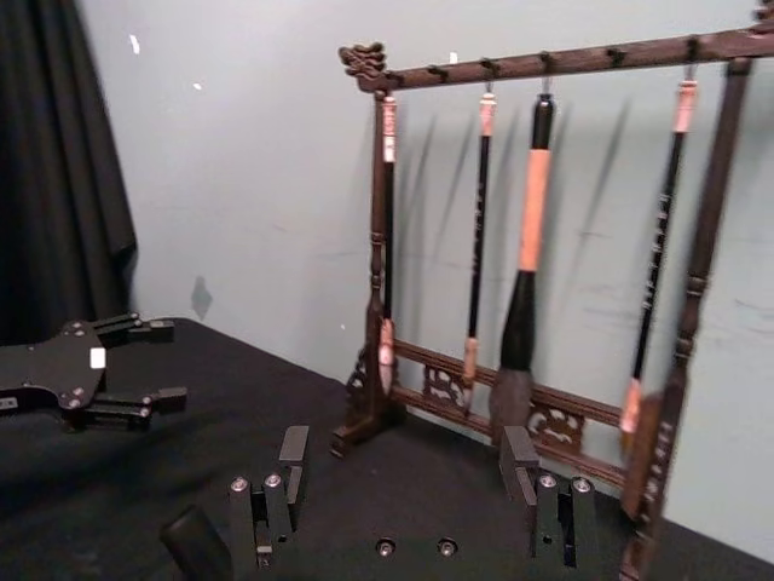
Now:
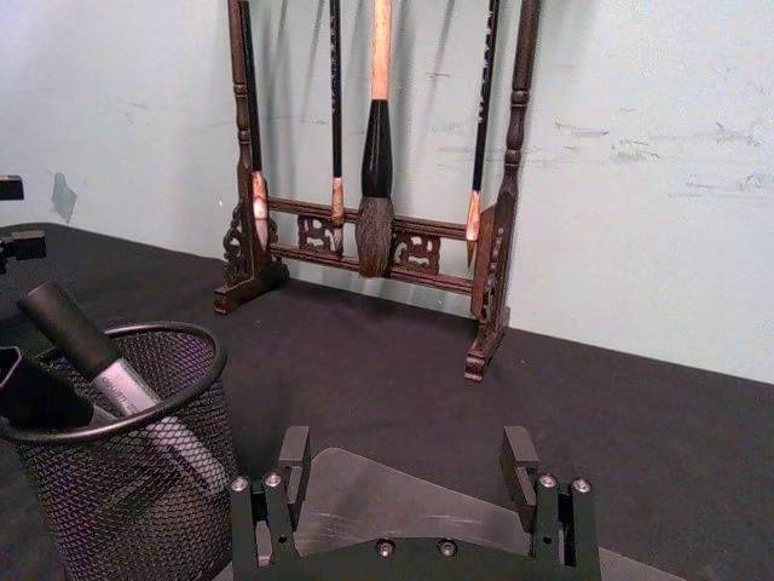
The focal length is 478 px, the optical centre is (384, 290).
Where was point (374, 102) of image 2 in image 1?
[521, 271]
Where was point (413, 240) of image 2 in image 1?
[552, 412]
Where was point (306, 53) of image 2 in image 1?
[443, 199]
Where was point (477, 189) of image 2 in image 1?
[637, 376]
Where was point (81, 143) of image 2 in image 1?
[223, 254]
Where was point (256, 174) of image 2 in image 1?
[386, 321]
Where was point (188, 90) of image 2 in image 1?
[323, 219]
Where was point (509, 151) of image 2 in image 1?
[681, 340]
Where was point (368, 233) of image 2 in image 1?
[504, 406]
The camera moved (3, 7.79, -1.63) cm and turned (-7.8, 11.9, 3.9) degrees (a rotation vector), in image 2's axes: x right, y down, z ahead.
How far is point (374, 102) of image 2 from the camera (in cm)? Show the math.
Match in image 1: (521, 271)
Lens distortion: small
Corrected for the turn = (521, 271) rotated by (7.8, -11.9, -3.9) degrees = (416, 201)
Parallax in y = 201 - 102 = 99 px
Pixels from centre = 201 - 290 = -89 px
Depth = (focal length * move down - pixels from centre * move ahead) / parallax = (478 * 7.79 - (-89) * (-1.63)) / 99 = (3723.62 - 145.07) / 99 = 3578.55 / 99 = 36.1 cm
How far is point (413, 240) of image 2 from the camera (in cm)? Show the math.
Match in image 1: (552, 412)
Lens distortion: small
Corrected for the turn = (552, 412) rotated by (7.8, -11.9, -3.9) degrees = (449, 333)
Parallax in y = 333 - 240 = 93 px
Pixels from centre = 333 - 290 = 43 px
Depth = (focal length * move down - pixels from centre * move ahead) / parallax = (478 * 7.79 - 43 * (-1.63)) / 93 = (3723.62 - (-70.09)) / 93 = 3793.71 / 93 = 40.8 cm
